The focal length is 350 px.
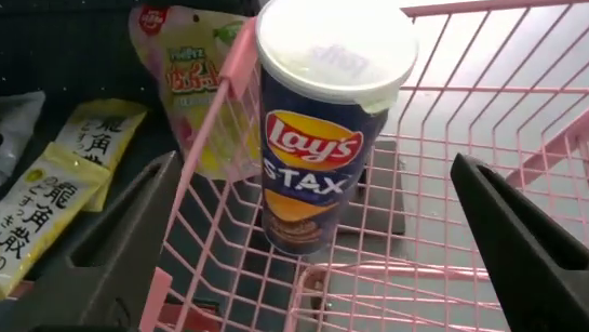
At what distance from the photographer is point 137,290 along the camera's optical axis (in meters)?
0.086

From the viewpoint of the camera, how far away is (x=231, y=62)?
0.278m

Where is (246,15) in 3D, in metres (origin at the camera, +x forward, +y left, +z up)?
(0.393, 0.052, 0.163)

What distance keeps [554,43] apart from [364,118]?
145.5 cm

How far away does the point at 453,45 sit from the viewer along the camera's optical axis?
1320 mm

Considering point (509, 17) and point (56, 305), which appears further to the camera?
point (509, 17)

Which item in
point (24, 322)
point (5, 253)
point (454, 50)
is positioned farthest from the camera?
point (454, 50)

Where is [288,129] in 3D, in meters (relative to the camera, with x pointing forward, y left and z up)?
(0.163, 0.003, 0.016)

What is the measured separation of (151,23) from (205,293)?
30.2 cm

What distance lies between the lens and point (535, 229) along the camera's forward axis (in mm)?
90

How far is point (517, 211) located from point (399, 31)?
0.085m

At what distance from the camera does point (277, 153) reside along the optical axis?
18.6cm

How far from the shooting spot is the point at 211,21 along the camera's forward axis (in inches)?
14.39

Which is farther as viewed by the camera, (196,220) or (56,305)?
(196,220)

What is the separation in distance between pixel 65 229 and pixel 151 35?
27.5 centimetres

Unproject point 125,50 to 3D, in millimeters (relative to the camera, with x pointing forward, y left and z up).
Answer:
(479, 226, 155)

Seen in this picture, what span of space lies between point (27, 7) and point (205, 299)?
433mm

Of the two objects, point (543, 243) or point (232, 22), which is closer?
point (543, 243)

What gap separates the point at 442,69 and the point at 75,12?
45.00 inches

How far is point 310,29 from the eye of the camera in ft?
0.478

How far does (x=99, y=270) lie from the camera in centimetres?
7.2

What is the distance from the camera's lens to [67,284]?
69 millimetres

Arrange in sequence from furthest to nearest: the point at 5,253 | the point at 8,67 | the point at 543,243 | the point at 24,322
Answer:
the point at 8,67
the point at 5,253
the point at 543,243
the point at 24,322
